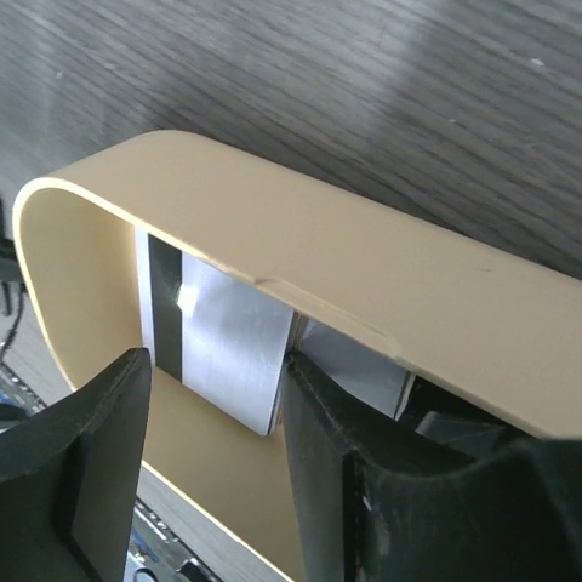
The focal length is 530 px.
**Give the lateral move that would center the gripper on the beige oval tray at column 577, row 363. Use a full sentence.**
Compared with the fingertips, the beige oval tray sits off to the side by 5.6 cm to the right.

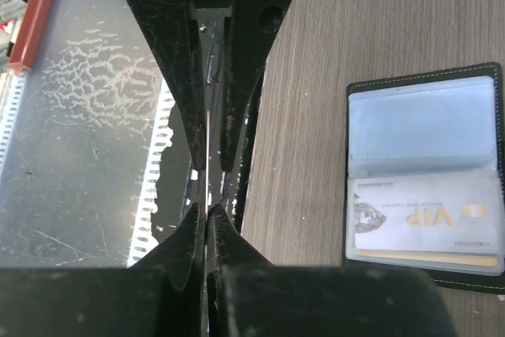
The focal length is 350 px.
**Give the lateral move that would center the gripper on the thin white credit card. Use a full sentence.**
Compared with the fingertips, the thin white credit card sits off to the side by 15.5 cm to the right.

